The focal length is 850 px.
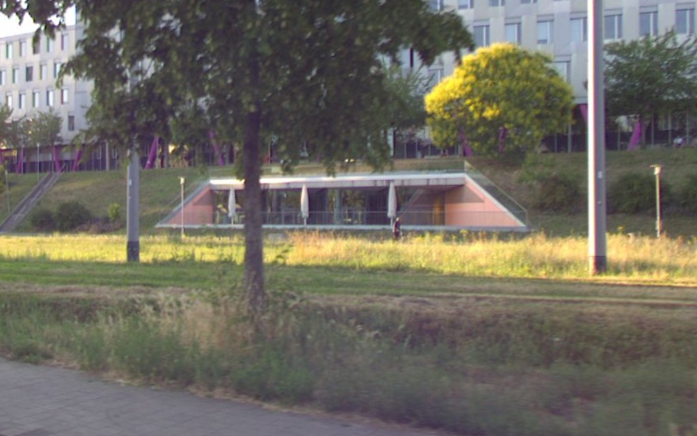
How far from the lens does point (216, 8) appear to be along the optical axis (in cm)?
715

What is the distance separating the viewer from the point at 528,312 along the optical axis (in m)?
11.2

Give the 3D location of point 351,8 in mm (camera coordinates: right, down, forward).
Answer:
(10, -1544, 6576)

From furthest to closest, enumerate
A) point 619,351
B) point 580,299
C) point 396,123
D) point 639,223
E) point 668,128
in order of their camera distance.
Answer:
point 668,128
point 639,223
point 580,299
point 619,351
point 396,123

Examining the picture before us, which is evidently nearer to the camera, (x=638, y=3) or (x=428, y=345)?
(x=428, y=345)

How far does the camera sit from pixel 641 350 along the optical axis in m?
10.2

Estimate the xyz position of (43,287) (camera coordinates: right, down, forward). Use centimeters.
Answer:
(-493, 112, 1323)

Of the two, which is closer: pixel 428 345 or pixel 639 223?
pixel 428 345

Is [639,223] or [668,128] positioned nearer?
[639,223]

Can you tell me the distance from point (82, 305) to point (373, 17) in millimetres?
6882

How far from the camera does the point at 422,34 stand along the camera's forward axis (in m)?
6.70

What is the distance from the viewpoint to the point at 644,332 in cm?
1054

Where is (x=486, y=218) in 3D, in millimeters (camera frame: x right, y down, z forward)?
(9417, 38, 64561)

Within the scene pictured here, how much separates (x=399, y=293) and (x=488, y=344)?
3156 millimetres

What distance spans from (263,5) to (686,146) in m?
67.9

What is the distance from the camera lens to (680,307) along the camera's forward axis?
12.3m

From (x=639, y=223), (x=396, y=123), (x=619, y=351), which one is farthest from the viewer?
(x=639, y=223)

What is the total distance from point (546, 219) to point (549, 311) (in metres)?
49.0

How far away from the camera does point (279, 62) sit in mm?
6831

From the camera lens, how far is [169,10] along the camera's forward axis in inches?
250

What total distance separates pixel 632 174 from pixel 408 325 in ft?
165

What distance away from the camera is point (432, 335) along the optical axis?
10.7m

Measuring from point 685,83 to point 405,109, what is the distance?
66902 millimetres
